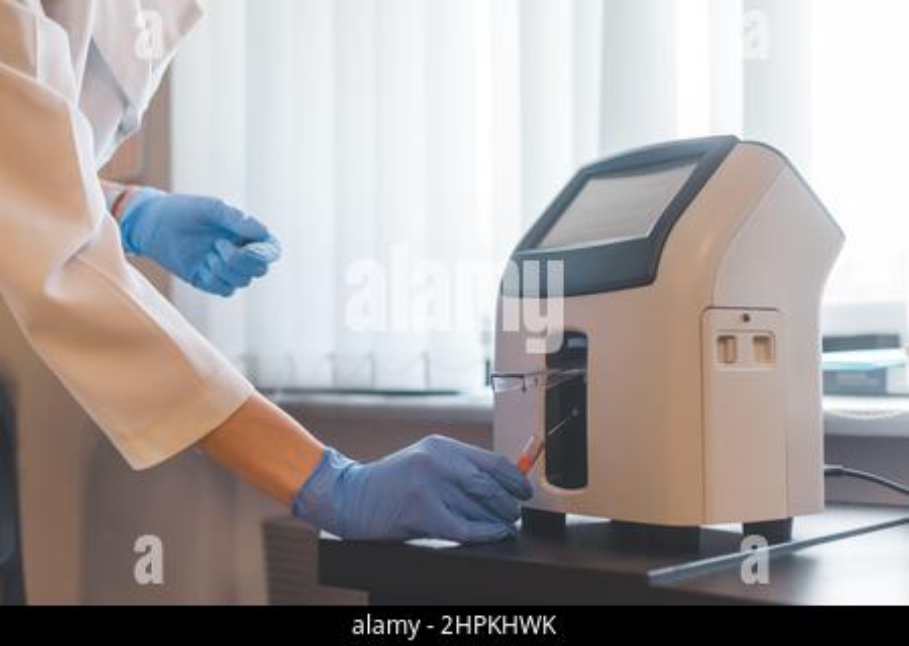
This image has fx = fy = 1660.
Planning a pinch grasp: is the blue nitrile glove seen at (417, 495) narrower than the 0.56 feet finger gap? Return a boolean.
true

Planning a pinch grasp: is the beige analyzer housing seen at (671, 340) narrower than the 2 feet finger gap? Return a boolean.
true

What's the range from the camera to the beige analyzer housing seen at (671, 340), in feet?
around 4.6 feet

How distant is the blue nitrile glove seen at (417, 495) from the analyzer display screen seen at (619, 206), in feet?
around 1.1 feet

